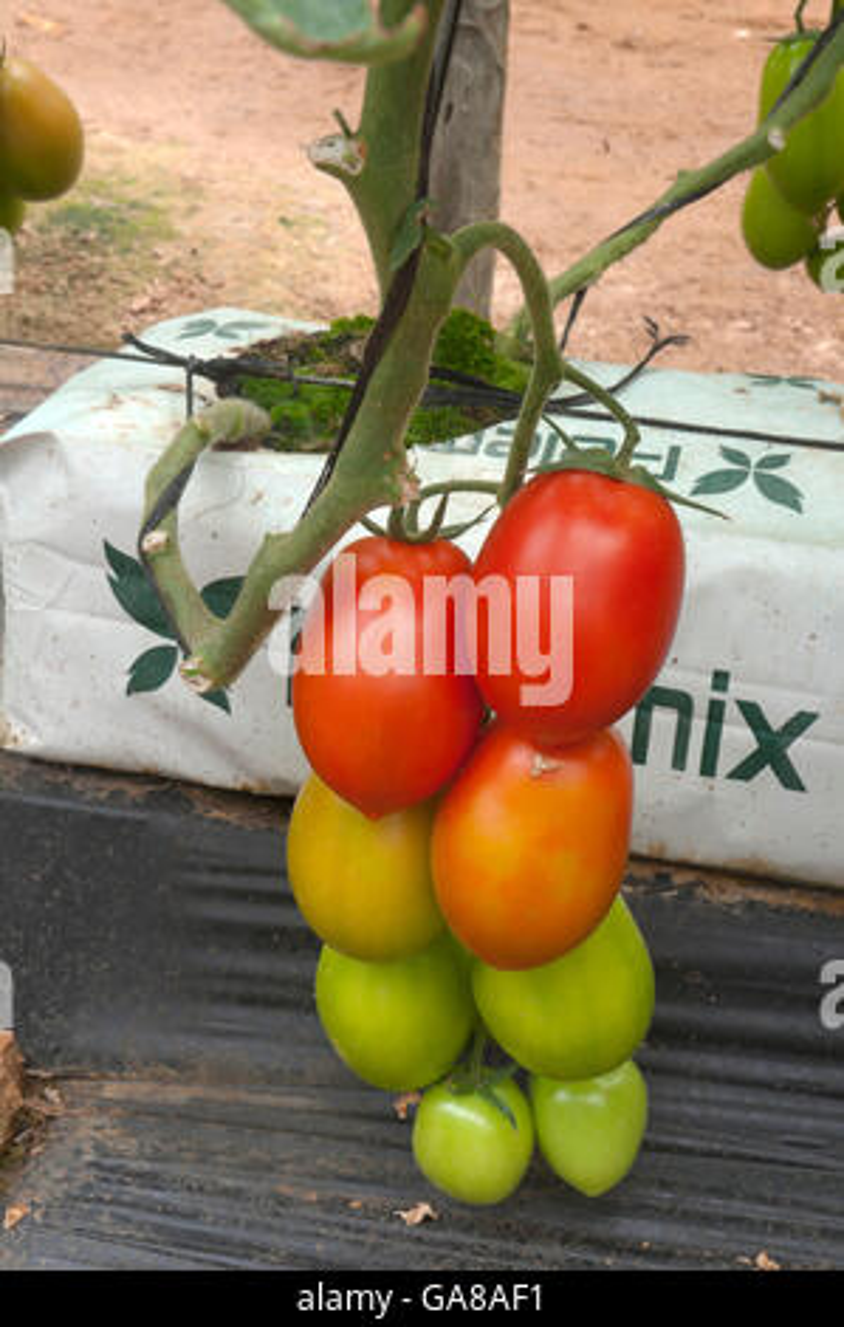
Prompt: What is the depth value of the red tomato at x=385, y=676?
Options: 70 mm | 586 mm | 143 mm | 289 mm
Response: 586 mm

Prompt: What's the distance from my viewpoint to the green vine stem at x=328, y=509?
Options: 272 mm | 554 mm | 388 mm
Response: 554 mm

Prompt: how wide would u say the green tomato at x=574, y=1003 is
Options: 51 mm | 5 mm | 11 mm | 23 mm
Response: 51 mm

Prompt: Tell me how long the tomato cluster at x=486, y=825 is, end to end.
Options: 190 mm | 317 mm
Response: 190 mm

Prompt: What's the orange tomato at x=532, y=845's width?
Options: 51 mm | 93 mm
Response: 51 mm

